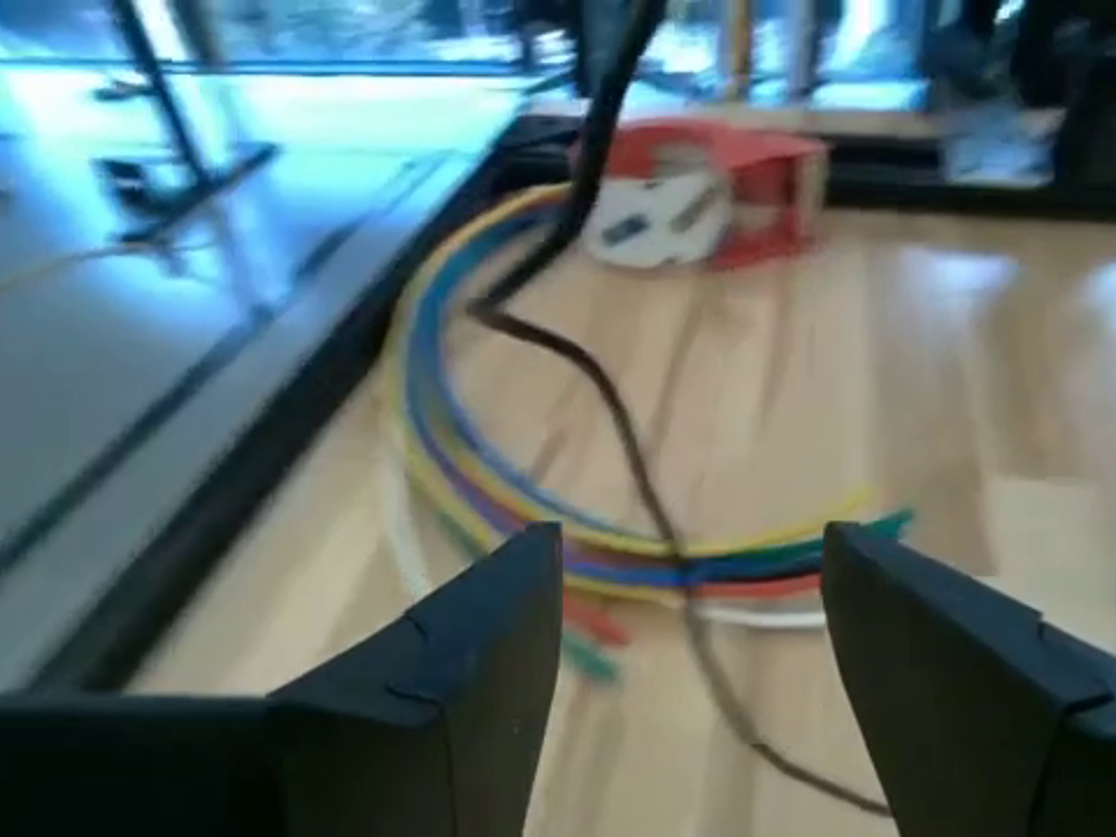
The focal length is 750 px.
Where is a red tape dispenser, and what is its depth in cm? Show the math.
Position in the image: (710, 187)
Edge pixels: (601, 194), (821, 194)
Size in the image = 821 - 601 = 220 px
True size ≈ 12.1 cm
Depth = focal length × true size / size in the image = 750 × 12.1 / 220 = 41.2 cm
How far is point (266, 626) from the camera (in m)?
0.25
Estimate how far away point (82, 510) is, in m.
1.44
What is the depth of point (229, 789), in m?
0.04
